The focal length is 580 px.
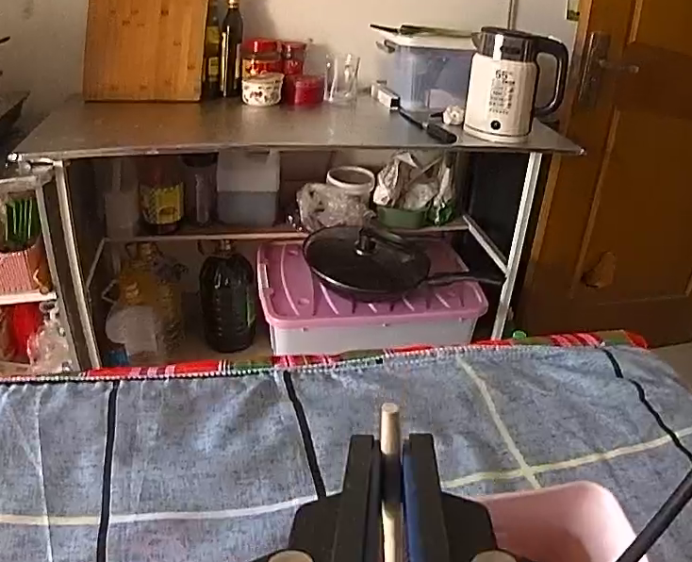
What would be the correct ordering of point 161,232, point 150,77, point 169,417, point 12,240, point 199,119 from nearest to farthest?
point 169,417 → point 12,240 → point 199,119 → point 150,77 → point 161,232

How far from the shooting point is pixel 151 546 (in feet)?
1.17

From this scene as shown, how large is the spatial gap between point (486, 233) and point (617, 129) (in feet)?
1.48

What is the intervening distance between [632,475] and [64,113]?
1326mm

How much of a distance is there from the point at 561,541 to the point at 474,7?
150.7 centimetres

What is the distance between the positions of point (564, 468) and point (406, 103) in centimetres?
108.3

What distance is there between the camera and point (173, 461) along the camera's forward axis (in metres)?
0.42

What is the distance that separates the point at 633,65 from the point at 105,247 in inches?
55.12

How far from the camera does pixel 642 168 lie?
55.14 inches

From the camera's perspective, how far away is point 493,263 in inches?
56.93

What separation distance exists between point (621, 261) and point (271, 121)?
1.06m

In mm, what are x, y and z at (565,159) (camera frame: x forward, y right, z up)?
(1345, 539, 305)

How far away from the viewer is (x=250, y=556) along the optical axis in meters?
0.35

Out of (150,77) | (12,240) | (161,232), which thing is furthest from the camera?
(161,232)

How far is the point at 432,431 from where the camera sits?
0.47 metres

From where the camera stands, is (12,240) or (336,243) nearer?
(12,240)

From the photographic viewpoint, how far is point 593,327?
1.67 metres

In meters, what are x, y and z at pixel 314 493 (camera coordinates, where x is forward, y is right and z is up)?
(0.406, -0.025, -0.156)

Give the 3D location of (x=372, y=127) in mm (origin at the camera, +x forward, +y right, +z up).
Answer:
(1224, 55, 331)

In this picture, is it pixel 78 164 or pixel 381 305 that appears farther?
pixel 381 305

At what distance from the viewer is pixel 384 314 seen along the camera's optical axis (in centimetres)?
131.3

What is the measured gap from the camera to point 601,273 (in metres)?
1.56

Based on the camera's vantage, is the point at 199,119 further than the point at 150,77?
No
